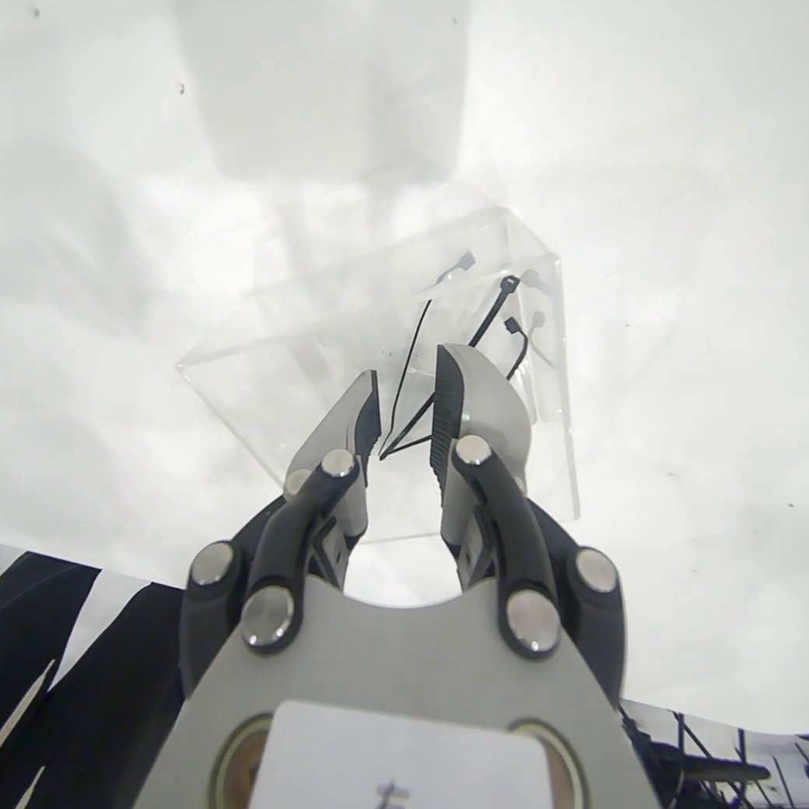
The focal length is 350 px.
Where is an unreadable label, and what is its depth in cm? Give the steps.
Location: (391, 757)
Opposite edges: (262, 754), (548, 754)
Span in the image = 548 − 262 = 286 px
True span ≈ 3.8 cm
Distance = focal length × true span ÷ span in the image = 350 × 3.8 ÷ 286 = 4.7 cm
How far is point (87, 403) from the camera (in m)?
0.153
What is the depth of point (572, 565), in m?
0.067
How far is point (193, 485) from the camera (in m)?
0.186
